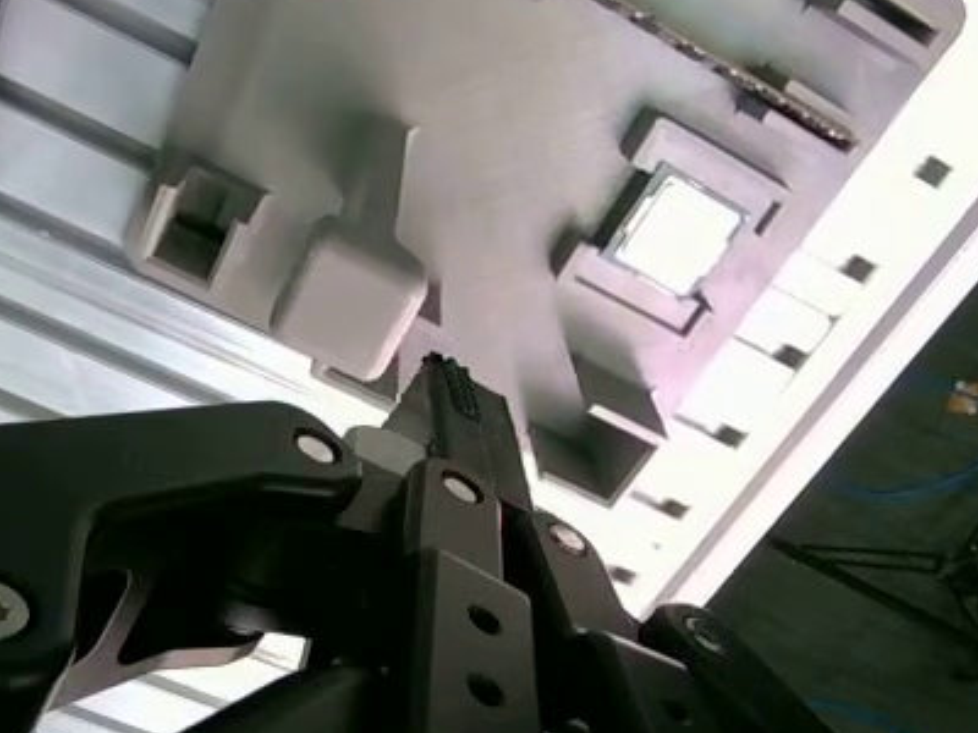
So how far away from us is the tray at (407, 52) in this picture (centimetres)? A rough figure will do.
roughly 32 cm
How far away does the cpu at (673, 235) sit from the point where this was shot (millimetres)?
roughly 335 mm
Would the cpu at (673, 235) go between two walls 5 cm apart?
yep
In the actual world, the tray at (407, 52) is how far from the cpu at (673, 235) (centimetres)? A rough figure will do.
roughly 11 cm
